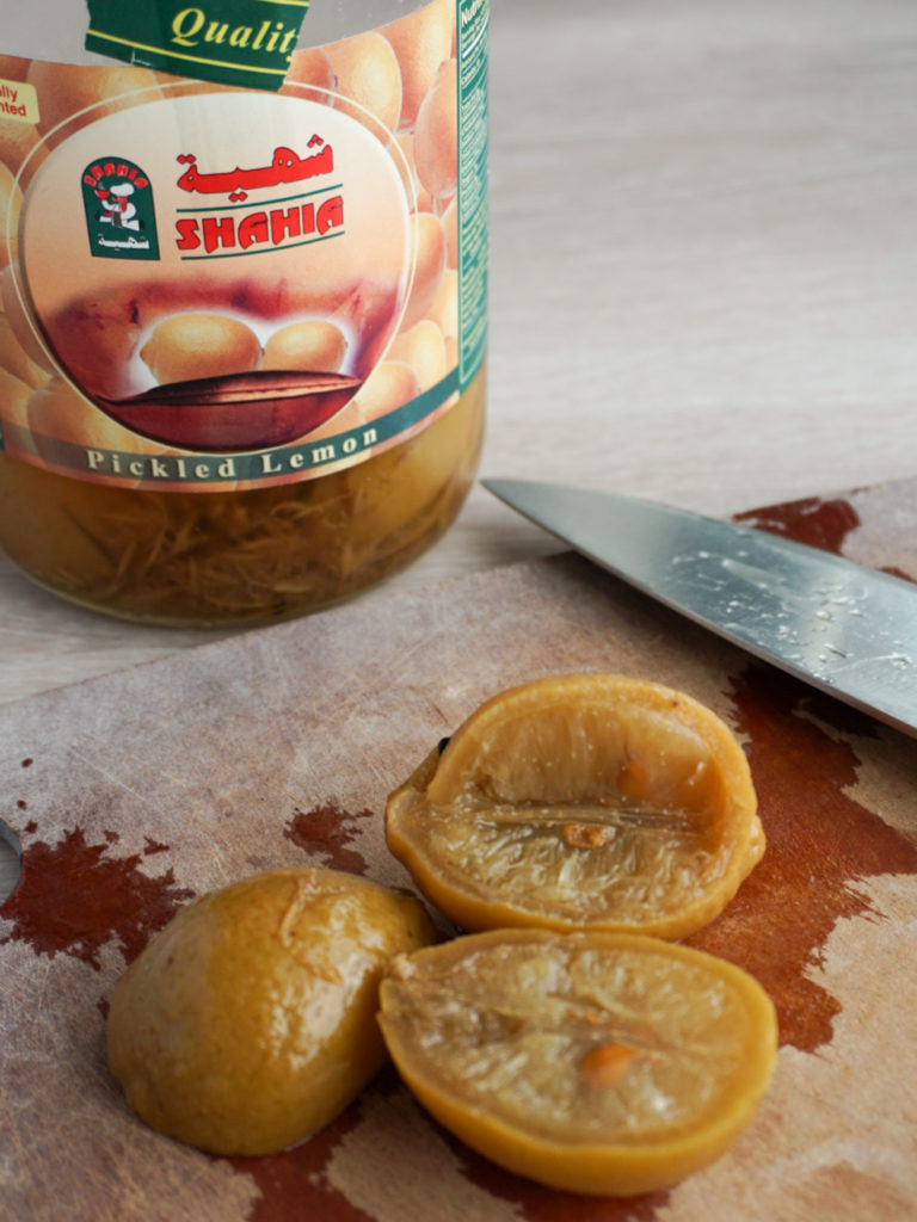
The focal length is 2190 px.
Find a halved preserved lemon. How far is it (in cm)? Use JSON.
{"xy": [580, 1054], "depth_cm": 27.8}
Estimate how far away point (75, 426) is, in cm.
35.3
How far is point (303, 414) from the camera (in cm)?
35.5
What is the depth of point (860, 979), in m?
0.313
